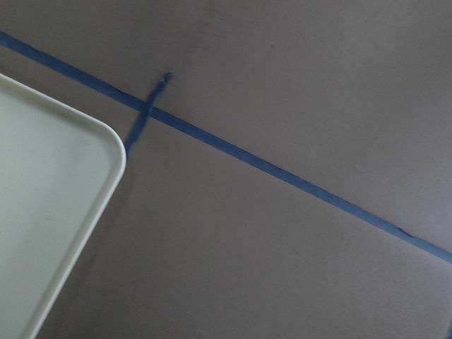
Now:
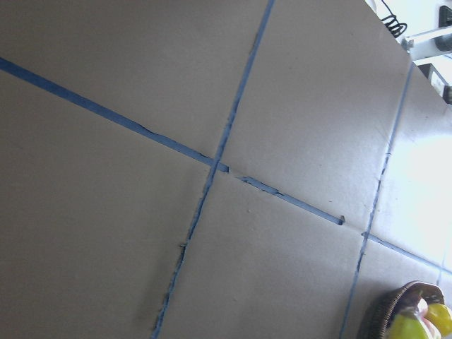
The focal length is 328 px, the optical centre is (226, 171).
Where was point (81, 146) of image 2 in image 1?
[351, 254]
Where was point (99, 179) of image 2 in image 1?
[365, 288]
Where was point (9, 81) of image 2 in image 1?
[298, 196]
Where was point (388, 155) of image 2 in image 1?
out of view
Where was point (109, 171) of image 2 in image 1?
[374, 280]
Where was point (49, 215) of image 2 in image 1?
[322, 324]
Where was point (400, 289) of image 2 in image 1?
out of view
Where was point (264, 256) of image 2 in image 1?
out of view
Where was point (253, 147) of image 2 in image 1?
out of view
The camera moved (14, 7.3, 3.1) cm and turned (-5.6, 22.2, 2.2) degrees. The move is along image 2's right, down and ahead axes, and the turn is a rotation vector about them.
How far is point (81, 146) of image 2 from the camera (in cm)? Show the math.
Match in image 1: (351, 254)
Lens distortion: small
With the camera's turn undone = (351, 254) rotated by (5.6, -22.2, -2.2) degrees = (219, 214)
Parallax in x = 219 - 81 = 138 px
Pixels from centre = 219 - 226 = -7 px
Depth = (focal length · move right - pixels from centre · move ahead) / parallax = (328 · 14 - (-7) · 3.1) / 138 = (4592 - (-21.7)) / 138 = 4613.7 / 138 = 33.4 cm
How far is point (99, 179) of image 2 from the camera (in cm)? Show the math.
Match in image 1: (365, 288)
Lens distortion: small
With the camera's turn undone = (365, 288) rotated by (5.6, -22.2, -2.2) degrees = (232, 242)
Parallax in x = 232 - 99 = 133 px
Pixels from centre = 232 - 226 = 6 px
Depth = (focal length · move right - pixels from centre · move ahead) / parallax = (328 · 14 - 6 · 3.1) / 133 = (4592 - 18.6) / 133 = 4573.4 / 133 = 34.4 cm
